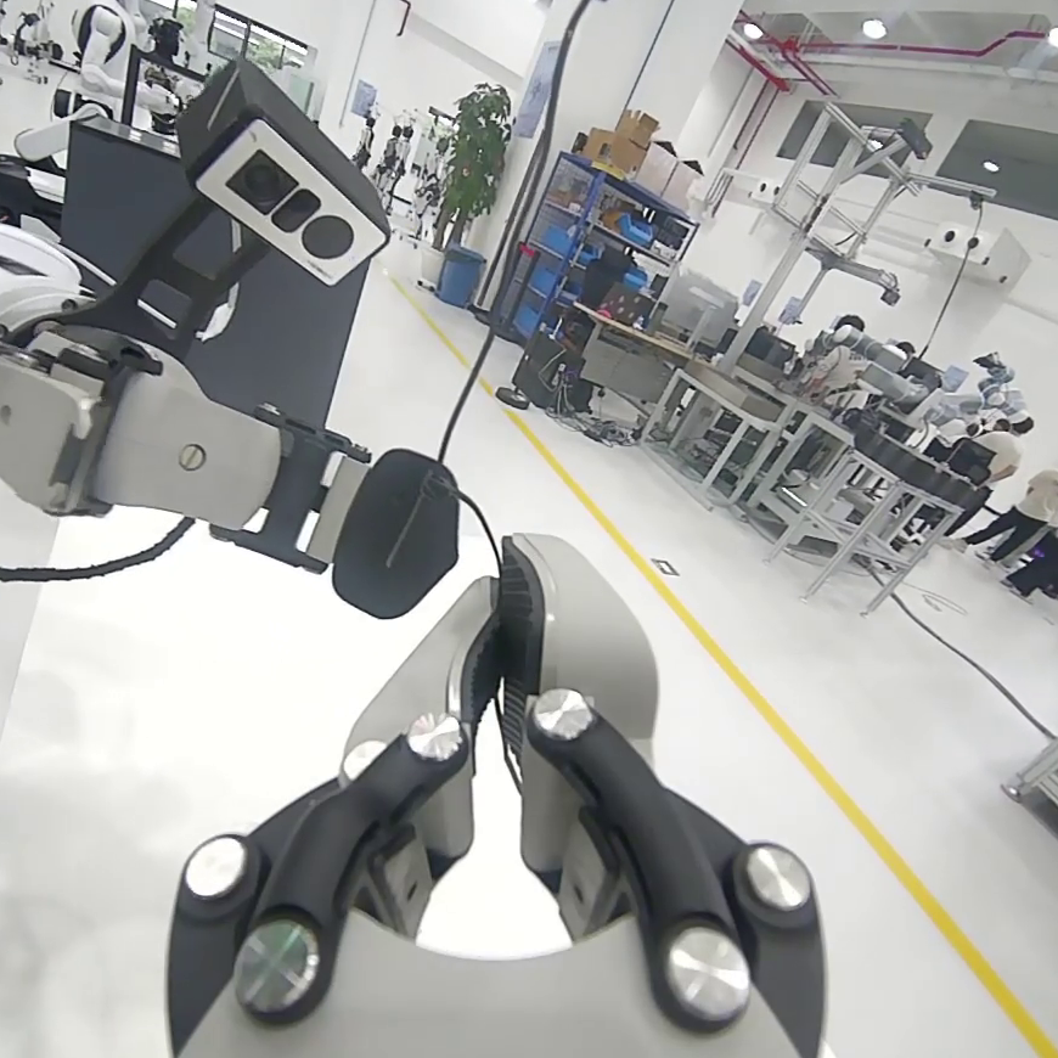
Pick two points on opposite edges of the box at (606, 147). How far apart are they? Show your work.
Physical size ~ 47.6 cm
Opposite edges: (587, 138), (641, 164)
Size in the image = sqrt((641 - 587)**2 + (164 - 138)**2) = 60 px
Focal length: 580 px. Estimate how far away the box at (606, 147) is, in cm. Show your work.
Distance from the camera = focal length * physical size / size in the image = 580 * 47.6 / 60 = 460.1 cm
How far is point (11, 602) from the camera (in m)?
1.435
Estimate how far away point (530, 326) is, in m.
5.060
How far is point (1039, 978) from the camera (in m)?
1.572
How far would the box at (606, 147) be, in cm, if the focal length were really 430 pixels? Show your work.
Distance from the camera = focal length * physical size / size in the image = 430 * 47.6 / 60 = 341.1 cm
